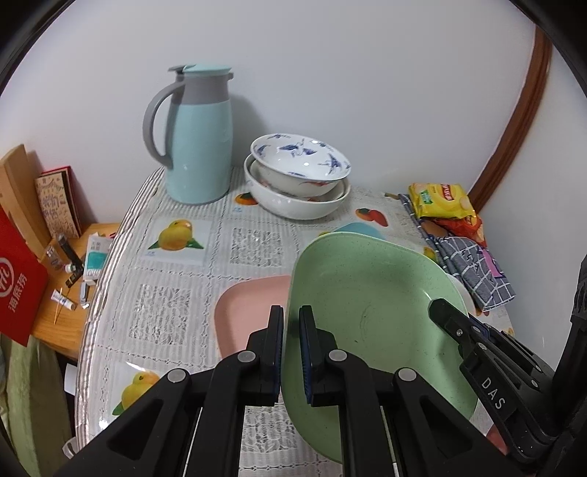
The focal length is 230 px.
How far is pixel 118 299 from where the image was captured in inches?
9.12

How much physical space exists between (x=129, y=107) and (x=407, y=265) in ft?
1.829

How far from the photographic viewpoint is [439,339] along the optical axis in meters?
0.134

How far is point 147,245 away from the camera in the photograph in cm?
29.5

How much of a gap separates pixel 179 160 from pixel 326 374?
353mm

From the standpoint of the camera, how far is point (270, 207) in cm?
35.5

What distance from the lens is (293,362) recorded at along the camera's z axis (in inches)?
4.42

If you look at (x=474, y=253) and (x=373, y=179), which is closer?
(x=474, y=253)

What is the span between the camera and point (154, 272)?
270 millimetres

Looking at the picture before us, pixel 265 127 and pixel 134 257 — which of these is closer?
pixel 134 257

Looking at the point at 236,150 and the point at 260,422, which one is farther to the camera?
the point at 236,150

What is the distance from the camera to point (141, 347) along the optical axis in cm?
20.7

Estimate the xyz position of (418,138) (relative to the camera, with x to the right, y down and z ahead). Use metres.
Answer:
(0.331, -0.303, 0.456)

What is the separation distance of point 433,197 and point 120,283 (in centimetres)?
65.6

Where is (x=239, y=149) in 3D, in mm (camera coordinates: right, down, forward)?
(-110, -230, 445)

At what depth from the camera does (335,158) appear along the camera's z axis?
0.409m

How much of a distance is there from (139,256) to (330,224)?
0.328 m

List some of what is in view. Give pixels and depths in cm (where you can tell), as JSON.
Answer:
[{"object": "speckled green plate", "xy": [370, 305], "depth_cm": 15.3}, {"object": "pale blue thermos jug", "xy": [199, 143], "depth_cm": 29.2}, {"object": "pink plate", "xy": [245, 308], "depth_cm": 26.8}, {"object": "low wooden stand", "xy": [58, 320]}]
